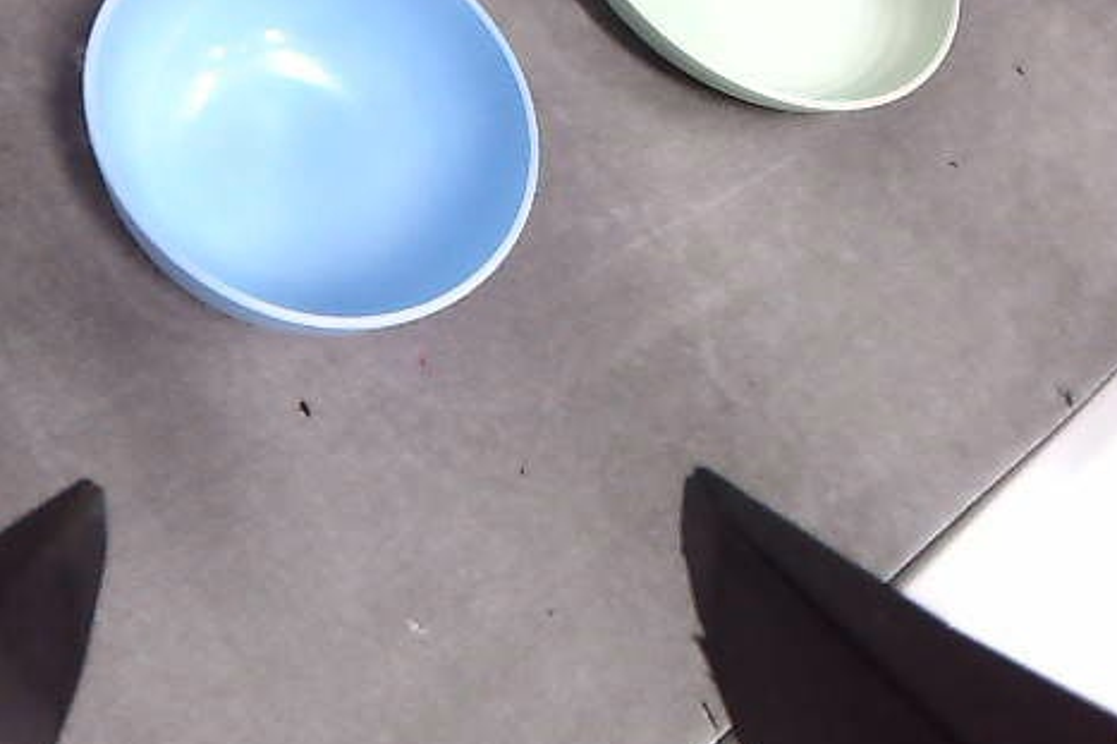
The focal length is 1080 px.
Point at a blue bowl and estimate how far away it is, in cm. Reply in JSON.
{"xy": [309, 106], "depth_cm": 36.8}
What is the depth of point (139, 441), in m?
0.316
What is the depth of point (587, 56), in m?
0.433
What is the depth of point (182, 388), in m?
0.327
